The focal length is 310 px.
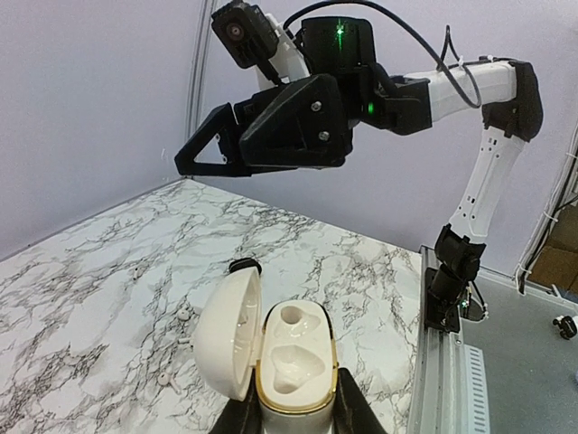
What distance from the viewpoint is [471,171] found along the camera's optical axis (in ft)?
2.091

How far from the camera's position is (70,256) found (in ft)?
1.503

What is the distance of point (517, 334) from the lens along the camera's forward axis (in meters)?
0.466

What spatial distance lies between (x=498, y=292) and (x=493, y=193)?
32.6 centimetres

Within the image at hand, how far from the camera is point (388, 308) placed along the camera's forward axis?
19.51 inches

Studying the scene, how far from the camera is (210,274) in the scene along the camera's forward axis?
19.97 inches

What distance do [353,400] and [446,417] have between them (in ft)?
1.194

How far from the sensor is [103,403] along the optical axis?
0.253 m

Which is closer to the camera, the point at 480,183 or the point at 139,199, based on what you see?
the point at 480,183

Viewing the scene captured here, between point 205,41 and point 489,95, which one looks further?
point 205,41

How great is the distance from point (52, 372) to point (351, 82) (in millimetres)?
476

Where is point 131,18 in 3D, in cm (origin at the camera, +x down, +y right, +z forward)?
(-46.7, -37.4, 52.0)

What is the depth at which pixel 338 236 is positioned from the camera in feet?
2.326

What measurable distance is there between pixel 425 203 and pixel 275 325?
2.313ft

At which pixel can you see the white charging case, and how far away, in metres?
(293,366), 0.080 metres

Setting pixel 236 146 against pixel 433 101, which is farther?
pixel 433 101

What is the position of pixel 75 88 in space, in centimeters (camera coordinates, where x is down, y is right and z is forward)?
(-27.6, -45.0, 47.1)

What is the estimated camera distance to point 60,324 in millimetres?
327
